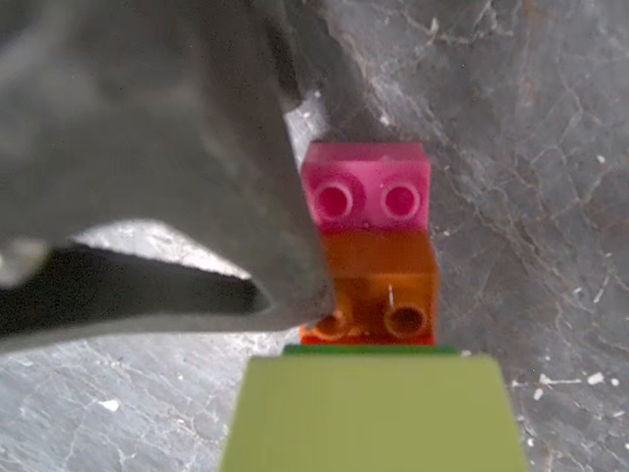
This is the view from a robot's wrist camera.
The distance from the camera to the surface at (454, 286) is 14.5 cm.
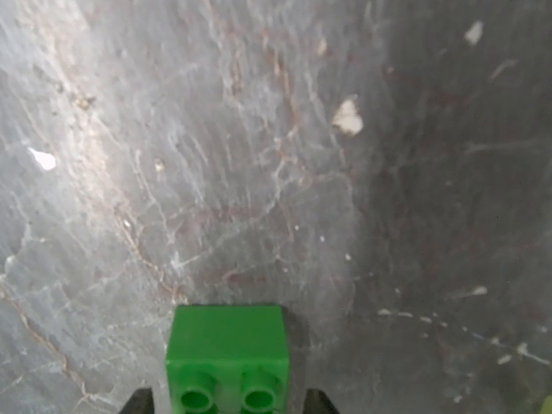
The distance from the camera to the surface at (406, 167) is 8.4 cm.
